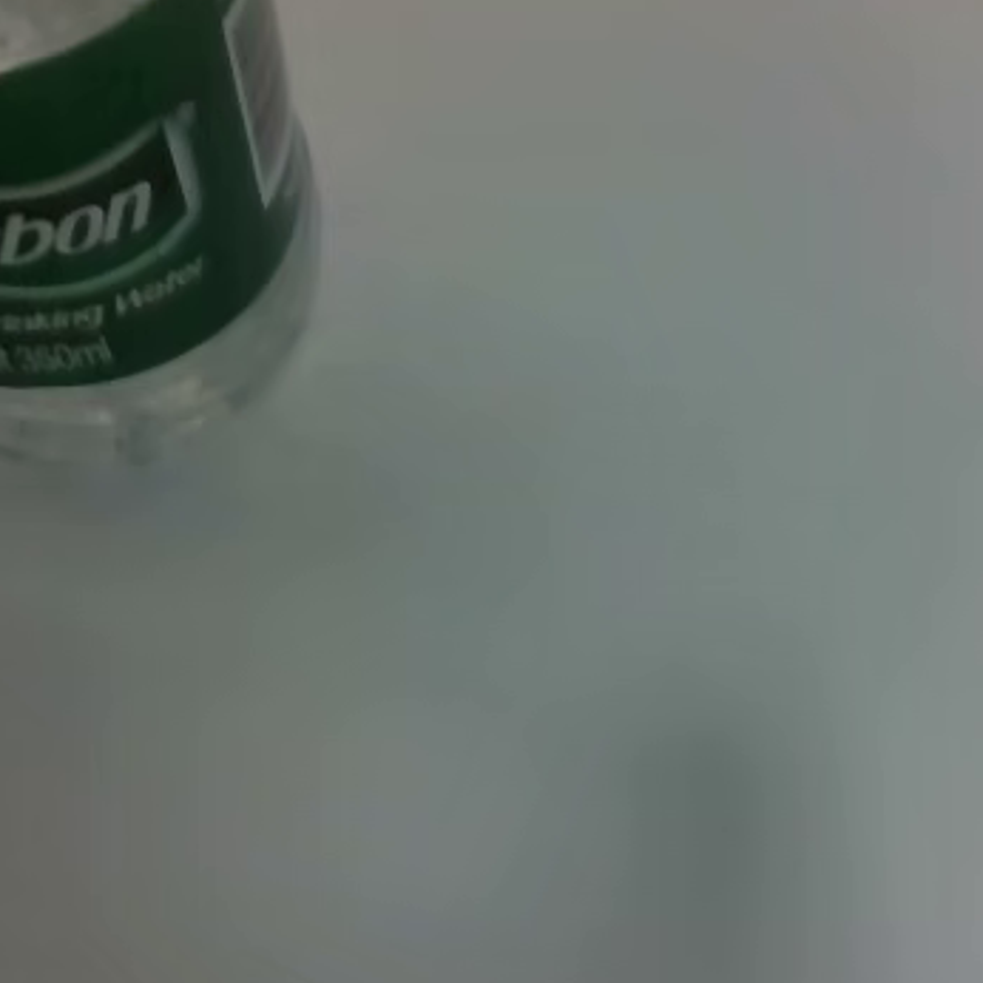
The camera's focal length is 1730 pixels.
bottle (x, y):
29,146
